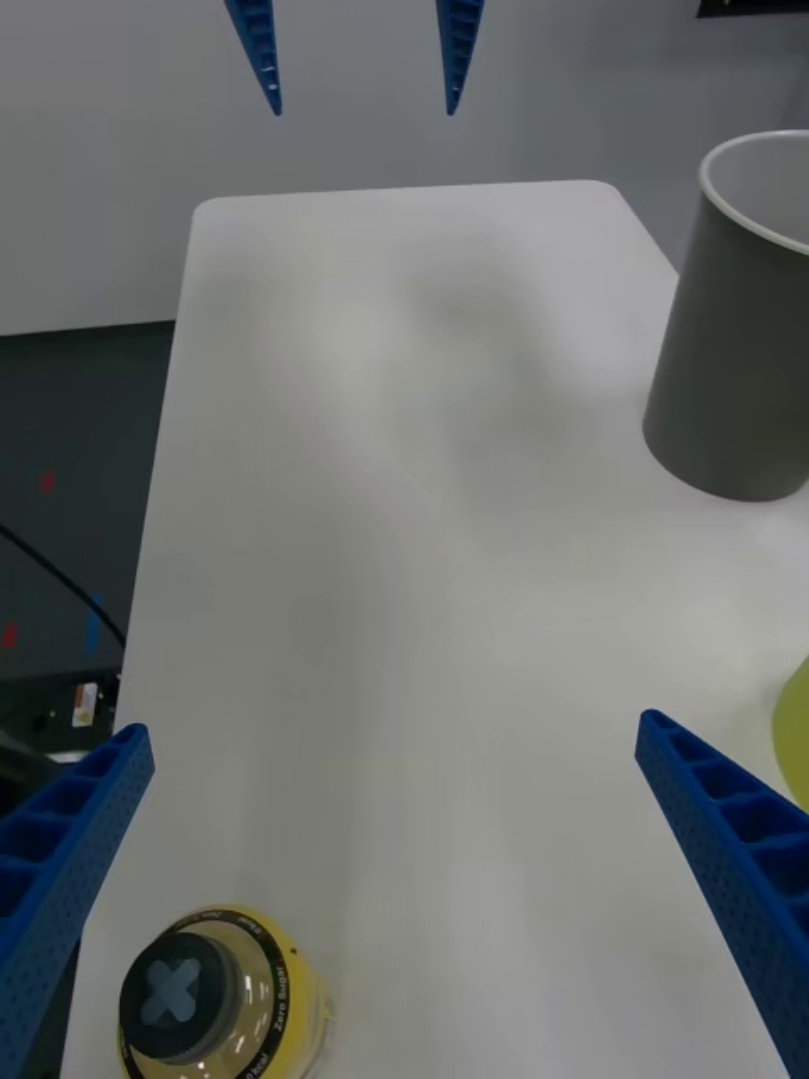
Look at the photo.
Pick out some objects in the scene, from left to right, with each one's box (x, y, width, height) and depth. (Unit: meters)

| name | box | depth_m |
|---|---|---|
| yellow bottle | [118, 907, 214, 172] | 0.181 |
| gray paper cup | [644, 132, 165, 369] | 0.512 |

